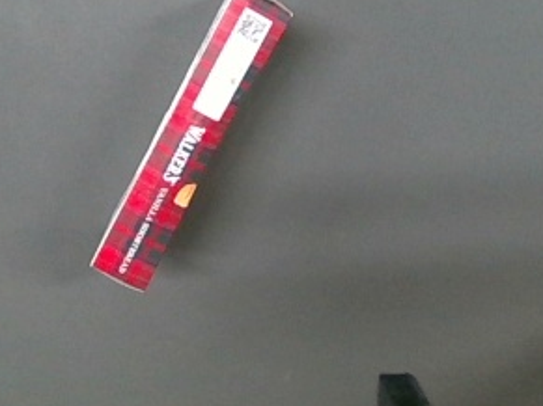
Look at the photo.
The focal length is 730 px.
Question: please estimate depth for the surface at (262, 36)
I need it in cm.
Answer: About 45.5 centimetres.

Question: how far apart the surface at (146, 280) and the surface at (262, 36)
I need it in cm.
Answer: 18.3 centimetres

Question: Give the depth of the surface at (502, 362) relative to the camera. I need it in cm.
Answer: Somewhere near 61.7 centimetres.

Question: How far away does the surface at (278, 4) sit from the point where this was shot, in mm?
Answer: It's about 521 millimetres away.

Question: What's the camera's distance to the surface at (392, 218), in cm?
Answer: 57.9 centimetres.

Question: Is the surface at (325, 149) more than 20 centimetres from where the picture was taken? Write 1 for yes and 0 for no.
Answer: 1

